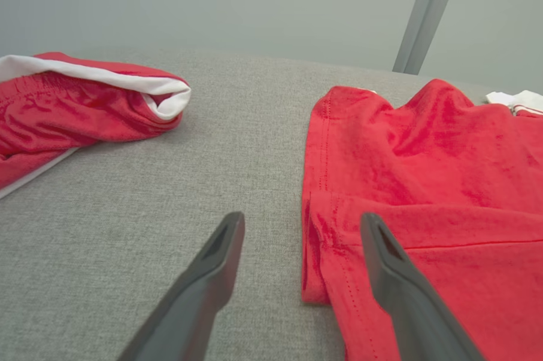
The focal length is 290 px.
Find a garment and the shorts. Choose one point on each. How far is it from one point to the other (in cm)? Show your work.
Garment: pixel (479, 210), depth ~ 17.0 cm
Shorts: pixel (29, 113), depth ~ 17.7 cm
Gap across the image ~ 28.4 cm
Depth gap = 17.7 - 17.0 = 0.7 cm
Distance = sqrt(gap across the image**2 + depth gap**2) = sqrt(28.4**2 + 0.7**2) = 28.4 cm
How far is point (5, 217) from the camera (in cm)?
16.2
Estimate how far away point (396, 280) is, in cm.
7.7
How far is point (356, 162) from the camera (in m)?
0.216
